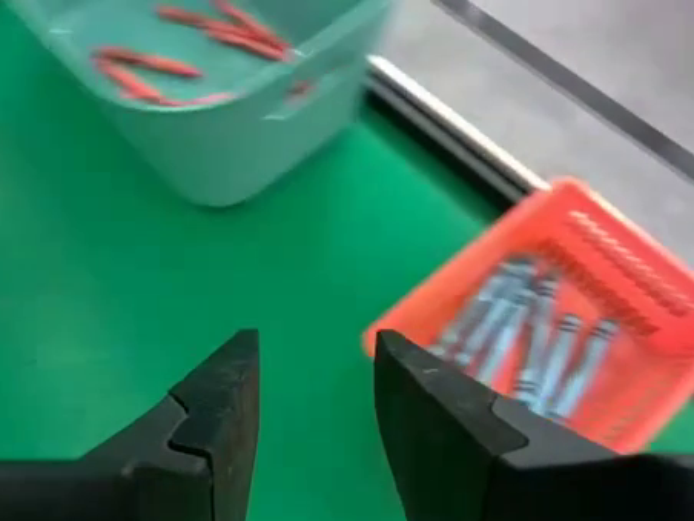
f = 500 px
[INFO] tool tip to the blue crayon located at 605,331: 9.9 in
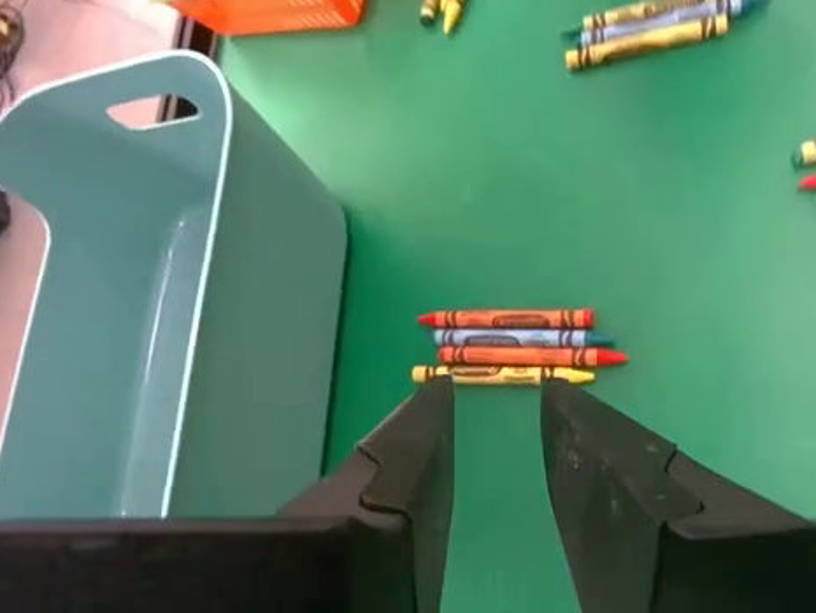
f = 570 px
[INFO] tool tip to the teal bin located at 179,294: 13.1 in
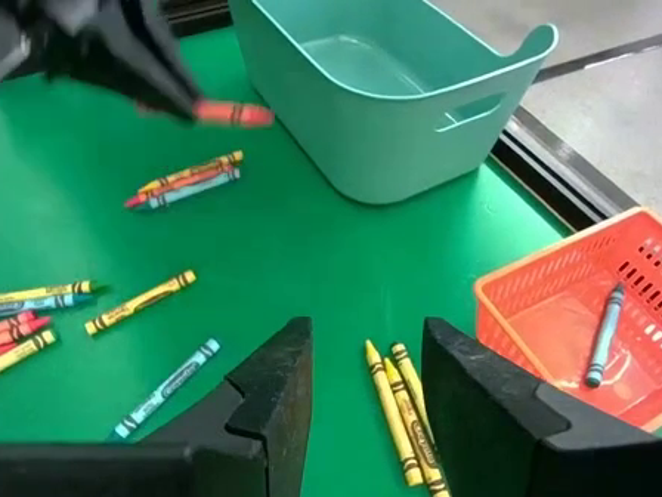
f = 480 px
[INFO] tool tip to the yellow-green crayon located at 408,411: 7.9 in
